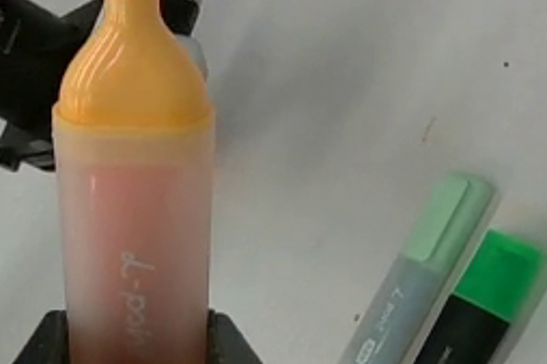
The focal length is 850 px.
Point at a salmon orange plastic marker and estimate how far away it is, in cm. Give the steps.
Position in the image: (134, 113)
Endpoints: (61, 219), (209, 219)
Size in pixels = 209 − 61 = 148 px
True size ≈ 2.2 cm
Depth = focal length × true size / size in pixels = 850 × 2.2 / 148 = 12.6 cm
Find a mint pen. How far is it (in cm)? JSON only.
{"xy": [459, 203], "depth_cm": 36.9}
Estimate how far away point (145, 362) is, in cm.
13.4
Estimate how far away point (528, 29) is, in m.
0.391
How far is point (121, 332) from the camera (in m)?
0.131
